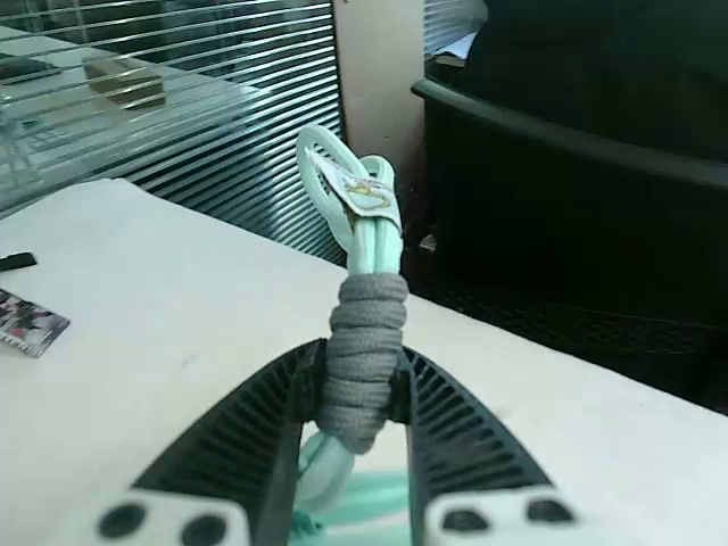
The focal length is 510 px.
Prompt: Which is farther out, the small printed card at 29,321 or the small tag at 370,197?
Response: The small printed card sits farther back.

Prompt: Compared with the spot at pixel 201,446, is the spot at pixel 568,400 closer to the camera?
Response: No.

Prompt: Tell me how far it is between the spot at pixel 568,400 and the small tag at 370,197.
Response: Estimated: 35.5 centimetres.

Prompt: How far into the scene is the spot at pixel 205,217, counting from the camera?
Response: About 62.0 centimetres from the camera.

